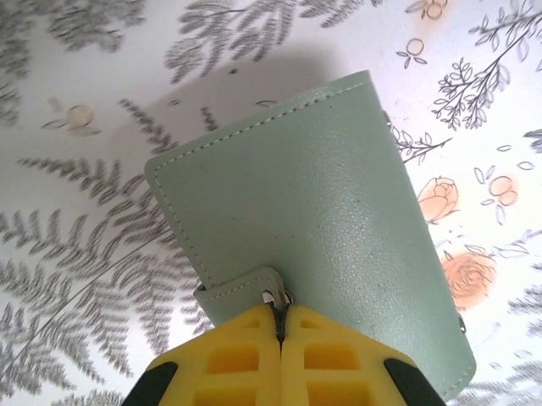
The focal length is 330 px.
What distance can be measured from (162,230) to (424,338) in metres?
0.100

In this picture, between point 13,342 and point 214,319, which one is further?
point 13,342

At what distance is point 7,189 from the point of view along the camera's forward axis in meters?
0.120

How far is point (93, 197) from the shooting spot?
0.122 meters

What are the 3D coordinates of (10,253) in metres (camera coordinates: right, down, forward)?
(-0.101, 0.019, 0.126)

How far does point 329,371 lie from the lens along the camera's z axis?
0.197 ft

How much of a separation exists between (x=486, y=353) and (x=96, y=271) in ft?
0.569

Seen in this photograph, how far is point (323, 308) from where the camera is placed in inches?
3.83

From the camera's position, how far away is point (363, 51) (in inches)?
4.50

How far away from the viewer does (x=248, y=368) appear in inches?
2.82

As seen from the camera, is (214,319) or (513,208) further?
(513,208)

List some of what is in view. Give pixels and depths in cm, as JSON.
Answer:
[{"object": "card holder", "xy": [322, 229], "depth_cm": 9.4}]

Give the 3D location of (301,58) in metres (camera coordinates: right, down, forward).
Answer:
(0.010, -0.050, 0.114)

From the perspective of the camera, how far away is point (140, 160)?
0.120 m

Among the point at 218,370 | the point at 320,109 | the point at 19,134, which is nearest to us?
the point at 218,370

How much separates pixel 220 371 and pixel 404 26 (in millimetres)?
120

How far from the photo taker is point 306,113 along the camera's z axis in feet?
0.297

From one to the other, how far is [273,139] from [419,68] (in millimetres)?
66
